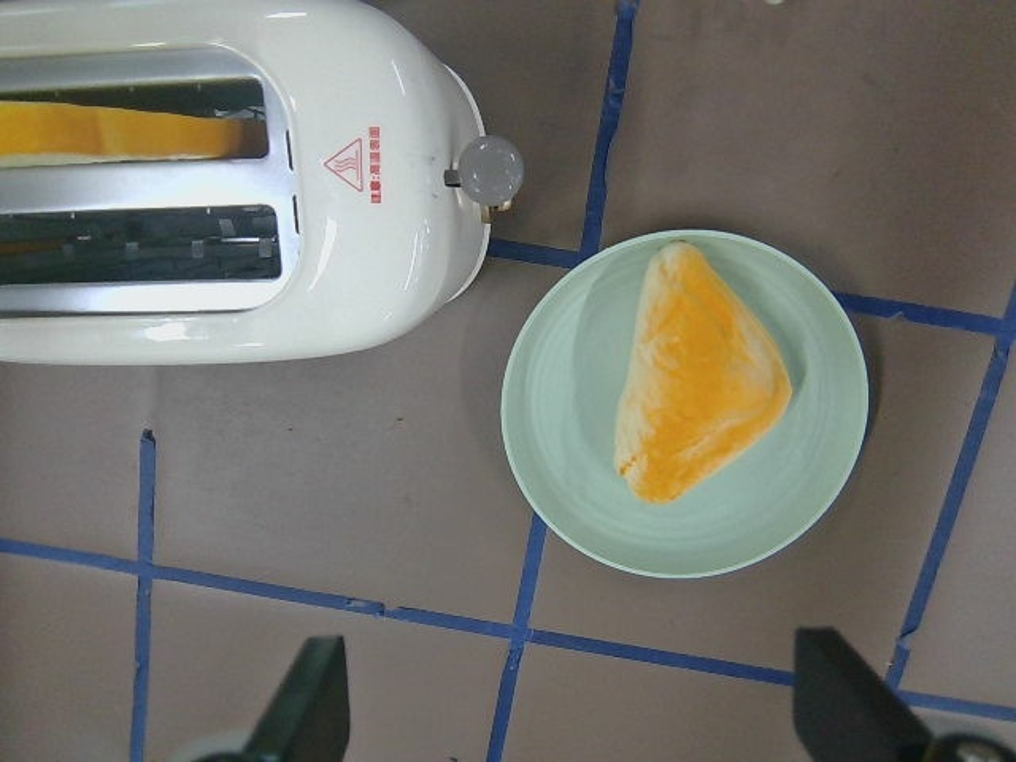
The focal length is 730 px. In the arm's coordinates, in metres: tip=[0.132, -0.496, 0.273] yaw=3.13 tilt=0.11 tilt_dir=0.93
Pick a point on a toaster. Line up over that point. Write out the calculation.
Toaster: pixel (319, 242)
Going straight down, the gripper lands at: (564, 396)
Gap right in the picture ~ -0.086 m
Gap up in the picture ~ 0.089 m
Picture right, in the arm's axes = (cos(yaw), sin(yaw)) = (cos(3.13), sin(3.13)) = (-1.000, 0.012)
Picture up, in the arm's axes = (-sin(yaw), cos(yaw)) = (-0.012, -1.000)
Move = gap right * picture right + gap up * picture up = -0.086 * (-1.000, 0.012) + 0.089 * (-0.012, -1.000) = (0.085, -0.090) m
Goal = tip + move = (0.132, -0.496) + (0.085, -0.090) = (0.217, -0.586) m
Length of the move = sqrt(0.085**2 + (-0.090)**2) = 0.124 m
Lined up to begin with (within 0.02 m)? 0.124 >= 0.02, so no
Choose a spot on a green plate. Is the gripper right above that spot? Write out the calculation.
Green plate: pixel (759, 500)
Going straight down, the gripper lands at: (564, 396)
Gap right in the picture ~ 0.115 m
Gap up in the picture ~ -0.064 m
Picture right, in the arm's axes = (cos(yaw), sin(yaw)) = (cos(3.13), sin(3.13)) = (-1.000, 0.012)
Picture up, in the arm's axes = (-sin(yaw), cos(yaw)) = (-0.012, -1.000)
Move = gap right * picture right + gap up * picture up = 0.115 * (-1.000, 0.012) + (-0.064) * (-0.012, -1.000) = (-0.114, 0.065) m
Goal = tip + move = (0.132, -0.496) + (-0.114, 0.065) = (0.018, -0.431) m
Length of the move = sqrt((-0.114)**2 + 0.065**2) = 0.131 m
Lined up (within 0.02 m)? 0.131 >= 0.02, so no
